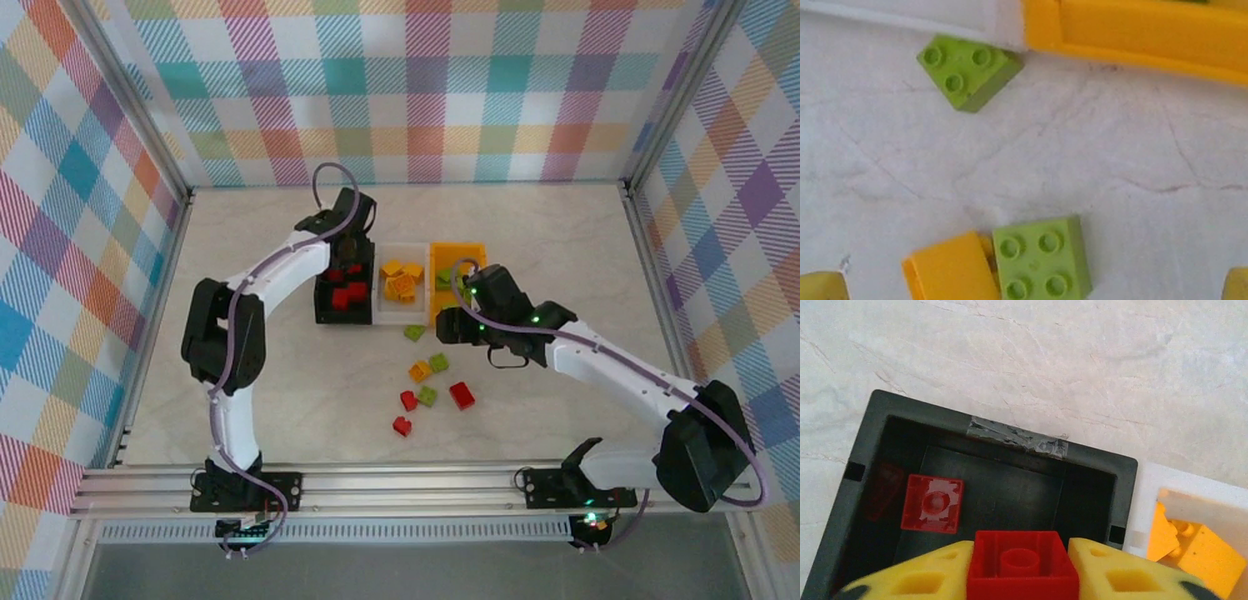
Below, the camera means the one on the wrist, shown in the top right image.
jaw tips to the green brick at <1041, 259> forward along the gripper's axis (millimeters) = 88
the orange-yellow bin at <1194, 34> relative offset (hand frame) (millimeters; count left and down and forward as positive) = (-53, -15, 96)
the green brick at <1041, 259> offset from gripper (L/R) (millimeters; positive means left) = -4
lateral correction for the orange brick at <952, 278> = left
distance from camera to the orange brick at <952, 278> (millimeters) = 212
